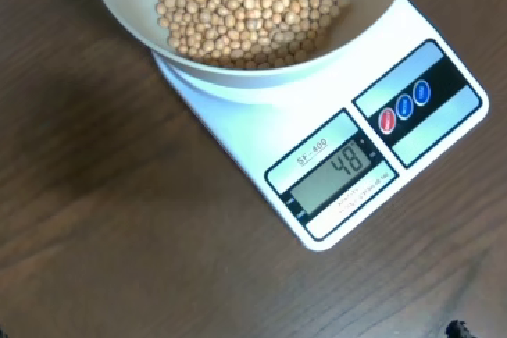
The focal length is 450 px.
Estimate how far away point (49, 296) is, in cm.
29.8
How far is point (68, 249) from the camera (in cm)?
30.2
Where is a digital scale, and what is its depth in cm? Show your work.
Position in the image: (331, 137)
Endpoints: (233, 158), (414, 7)
Apparent span = √((414 − 233)² + (158 − 7)²) = 236 px
Real span ≈ 15.4 cm
Depth = focal length × real span ÷ apparent span = 450 × 15.4 ÷ 236 = 29.4 cm
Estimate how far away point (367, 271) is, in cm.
29.5
